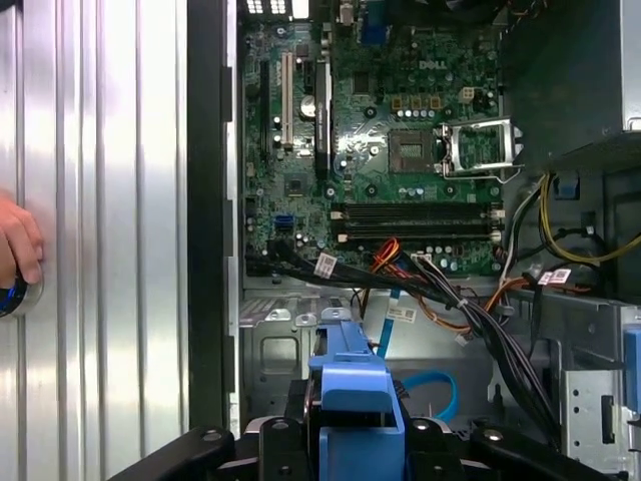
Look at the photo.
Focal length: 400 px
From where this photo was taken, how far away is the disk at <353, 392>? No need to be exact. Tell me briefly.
The camera is 11 cm from the disk at <353, 392>.
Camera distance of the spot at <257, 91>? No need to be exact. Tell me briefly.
Approximately 37 cm.
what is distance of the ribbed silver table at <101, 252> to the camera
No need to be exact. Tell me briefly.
I'd say 40 cm.
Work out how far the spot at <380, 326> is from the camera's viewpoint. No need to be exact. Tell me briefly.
It's 37 cm away.
